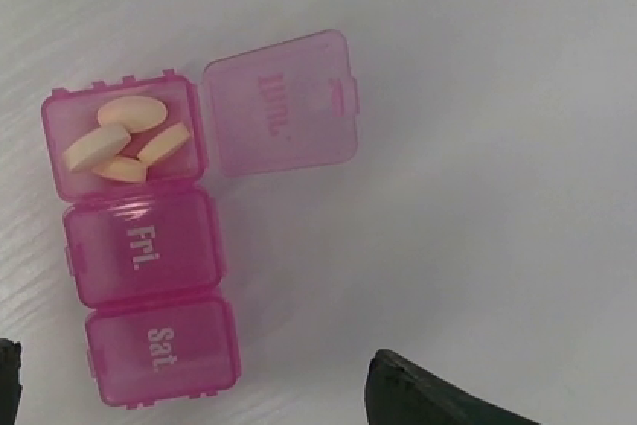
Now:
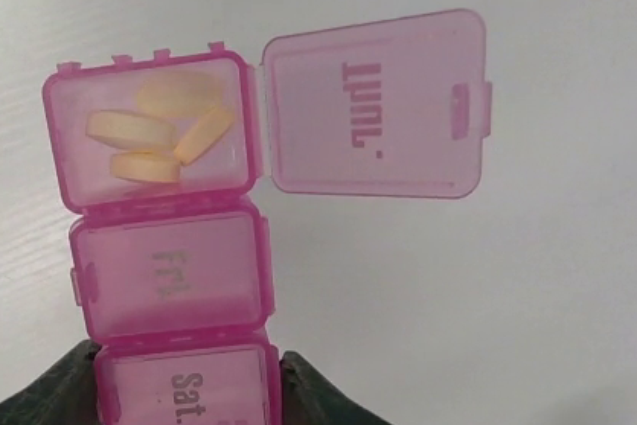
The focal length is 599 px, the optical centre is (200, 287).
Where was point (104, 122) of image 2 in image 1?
moved
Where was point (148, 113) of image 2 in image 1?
moved
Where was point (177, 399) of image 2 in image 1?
moved
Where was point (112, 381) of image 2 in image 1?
moved
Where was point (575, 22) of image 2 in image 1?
out of view
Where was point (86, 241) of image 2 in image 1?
moved
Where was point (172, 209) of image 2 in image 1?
moved
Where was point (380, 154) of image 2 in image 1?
moved
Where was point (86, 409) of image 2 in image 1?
on the gripper
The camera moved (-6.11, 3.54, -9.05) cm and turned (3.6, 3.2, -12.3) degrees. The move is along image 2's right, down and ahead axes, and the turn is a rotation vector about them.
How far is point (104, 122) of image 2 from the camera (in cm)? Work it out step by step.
Match in image 1: it moved, so can't triangulate
Depth by eye ≈ 11.3 cm
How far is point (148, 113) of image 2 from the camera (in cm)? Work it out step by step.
Match in image 1: it moved, so can't triangulate
Depth by eye ≈ 11.4 cm
